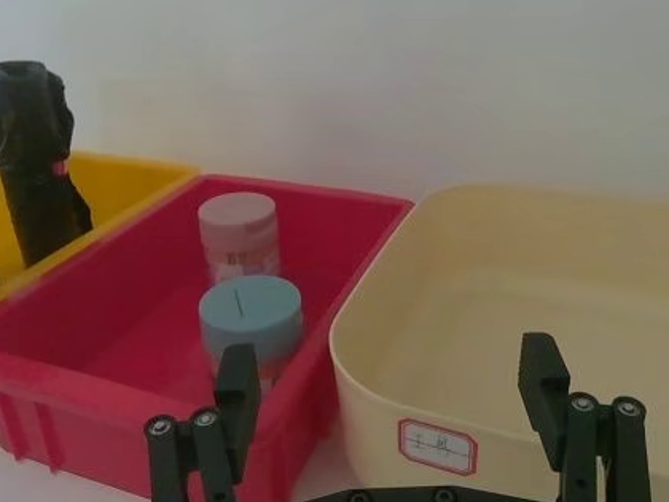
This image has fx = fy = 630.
The actual distance between the small white label at (440, 442) and the spot at pixel (465, 362) is close to 6.2 inches.
Comparing how far the spot at pixel (465, 362) and the small white label at (440, 442) are from the camera, the farther is the spot at pixel (465, 362).
The spot at pixel (434, 39) is at a depth of 18.1 inches.
The vector from the spot at pixel (626, 59) to the spot at pixel (575, 266) has a length of 5.9 inches.
From the camera's viewpoint, the farther of the spot at pixel (575, 266) and the spot at pixel (226, 408) is the spot at pixel (575, 266).
